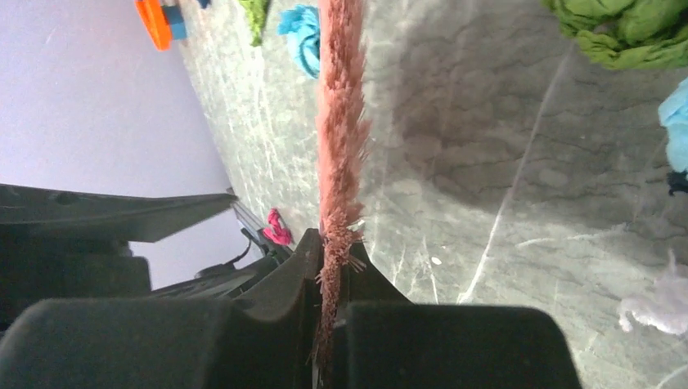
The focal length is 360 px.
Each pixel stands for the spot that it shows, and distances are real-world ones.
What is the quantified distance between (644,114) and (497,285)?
0.341 ft

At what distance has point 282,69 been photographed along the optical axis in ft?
0.94

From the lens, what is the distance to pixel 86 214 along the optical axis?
178 mm

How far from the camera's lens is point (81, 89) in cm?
59.4

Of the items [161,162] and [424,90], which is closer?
[424,90]

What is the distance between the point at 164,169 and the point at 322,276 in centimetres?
69.3

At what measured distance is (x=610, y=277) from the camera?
0.403 feet

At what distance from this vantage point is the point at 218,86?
49.1 cm

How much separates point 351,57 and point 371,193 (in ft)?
0.51

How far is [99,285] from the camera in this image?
20.0 centimetres

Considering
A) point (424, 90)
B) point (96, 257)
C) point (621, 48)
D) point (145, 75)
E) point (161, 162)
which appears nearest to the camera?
point (621, 48)

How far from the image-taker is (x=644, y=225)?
0.11 meters

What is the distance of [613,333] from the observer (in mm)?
130

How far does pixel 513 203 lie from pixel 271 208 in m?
0.41

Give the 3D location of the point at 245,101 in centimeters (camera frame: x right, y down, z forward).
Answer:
(-11.2, -10.6, 40.7)

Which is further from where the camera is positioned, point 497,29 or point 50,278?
point 50,278

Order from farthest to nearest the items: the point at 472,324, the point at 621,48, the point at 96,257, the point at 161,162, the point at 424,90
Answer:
the point at 161,162
the point at 96,257
the point at 424,90
the point at 621,48
the point at 472,324

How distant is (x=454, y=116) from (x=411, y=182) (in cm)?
5.6

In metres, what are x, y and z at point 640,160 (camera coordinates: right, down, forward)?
(0.086, -0.010, 0.101)

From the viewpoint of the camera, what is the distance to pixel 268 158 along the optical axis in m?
0.42

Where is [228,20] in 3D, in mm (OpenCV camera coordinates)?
(-113, -170, 345)

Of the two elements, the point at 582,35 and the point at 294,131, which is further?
the point at 294,131

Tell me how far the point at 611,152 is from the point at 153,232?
0.735 ft
